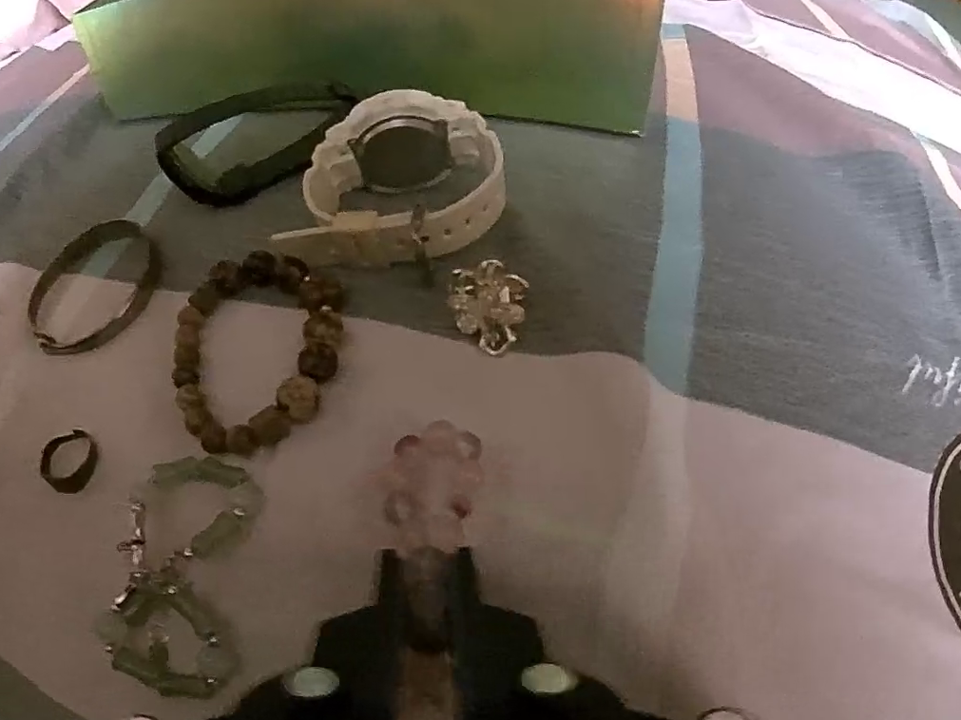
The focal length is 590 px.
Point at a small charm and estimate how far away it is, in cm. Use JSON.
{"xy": [488, 295], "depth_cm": 15.8}
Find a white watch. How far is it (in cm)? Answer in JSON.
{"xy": [403, 141], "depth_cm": 18.0}
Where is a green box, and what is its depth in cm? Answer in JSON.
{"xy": [504, 4], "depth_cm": 17.2}
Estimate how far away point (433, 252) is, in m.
0.17
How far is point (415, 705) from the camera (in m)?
0.11
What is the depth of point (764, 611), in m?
0.11
